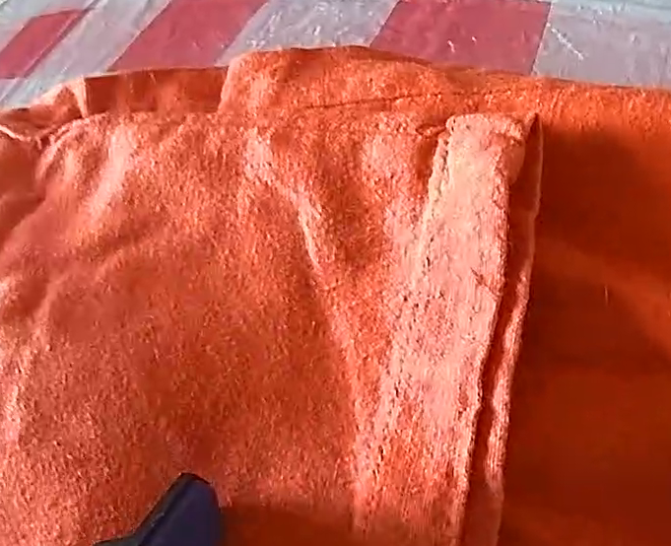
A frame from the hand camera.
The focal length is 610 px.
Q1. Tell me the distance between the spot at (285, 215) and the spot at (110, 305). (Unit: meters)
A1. 0.047

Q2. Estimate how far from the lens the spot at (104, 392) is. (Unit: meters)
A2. 0.127

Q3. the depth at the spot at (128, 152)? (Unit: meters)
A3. 0.165

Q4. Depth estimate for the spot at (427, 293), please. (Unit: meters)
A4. 0.115

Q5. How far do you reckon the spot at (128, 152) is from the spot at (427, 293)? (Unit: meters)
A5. 0.099

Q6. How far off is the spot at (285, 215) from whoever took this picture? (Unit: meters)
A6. 0.138

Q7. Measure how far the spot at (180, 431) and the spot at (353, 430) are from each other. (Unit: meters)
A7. 0.036

